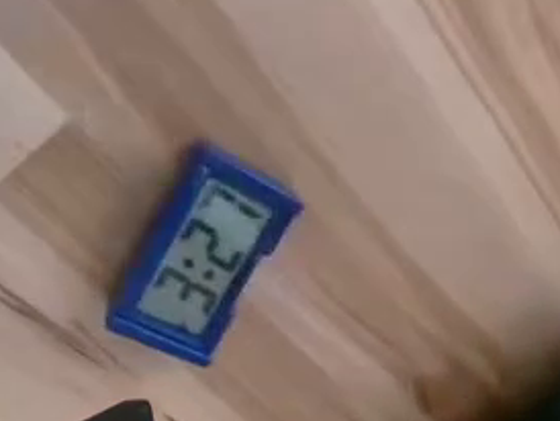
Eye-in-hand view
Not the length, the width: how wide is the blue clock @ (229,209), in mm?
35
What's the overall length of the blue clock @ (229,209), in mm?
66
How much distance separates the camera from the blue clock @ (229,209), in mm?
210
